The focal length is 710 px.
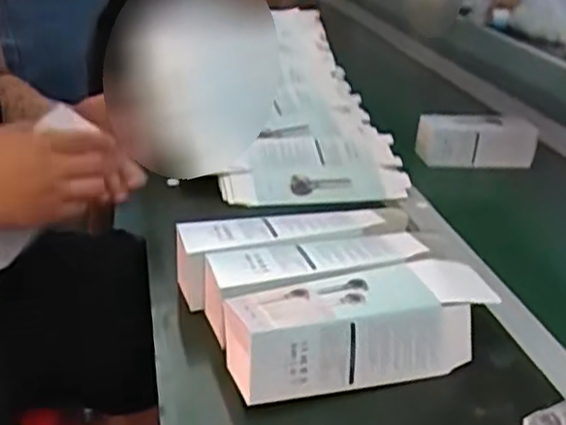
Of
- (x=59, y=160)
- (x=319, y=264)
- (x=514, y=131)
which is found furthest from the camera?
(x=514, y=131)

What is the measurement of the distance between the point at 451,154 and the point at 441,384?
56.8cm

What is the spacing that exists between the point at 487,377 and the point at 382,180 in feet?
1.267

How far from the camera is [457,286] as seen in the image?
1.909ft

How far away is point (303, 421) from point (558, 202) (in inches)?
28.75

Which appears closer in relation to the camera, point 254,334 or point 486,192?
point 254,334

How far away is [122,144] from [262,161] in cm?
26.2

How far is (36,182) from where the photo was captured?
2.119 feet

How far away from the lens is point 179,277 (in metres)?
0.648

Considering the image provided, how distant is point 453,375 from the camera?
567 mm

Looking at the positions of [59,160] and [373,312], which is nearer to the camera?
[373,312]

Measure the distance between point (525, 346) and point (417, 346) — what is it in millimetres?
102

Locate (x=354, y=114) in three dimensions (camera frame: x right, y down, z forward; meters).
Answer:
(0.102, -0.140, 1.022)

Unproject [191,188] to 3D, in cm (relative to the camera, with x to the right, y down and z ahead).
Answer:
(-11.7, -3.0, 91.8)

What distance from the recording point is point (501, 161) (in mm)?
1083

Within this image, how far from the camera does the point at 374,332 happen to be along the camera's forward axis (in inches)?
21.32

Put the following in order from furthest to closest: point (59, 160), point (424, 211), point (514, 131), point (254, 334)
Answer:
point (514, 131), point (424, 211), point (59, 160), point (254, 334)

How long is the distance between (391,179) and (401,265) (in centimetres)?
33.3

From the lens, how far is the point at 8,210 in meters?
0.682

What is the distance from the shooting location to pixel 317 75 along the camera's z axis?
1.079 m

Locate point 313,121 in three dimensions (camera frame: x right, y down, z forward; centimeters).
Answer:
(4.5, -13.4, 105.5)

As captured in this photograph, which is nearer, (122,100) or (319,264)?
(319,264)

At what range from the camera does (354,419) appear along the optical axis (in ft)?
1.714
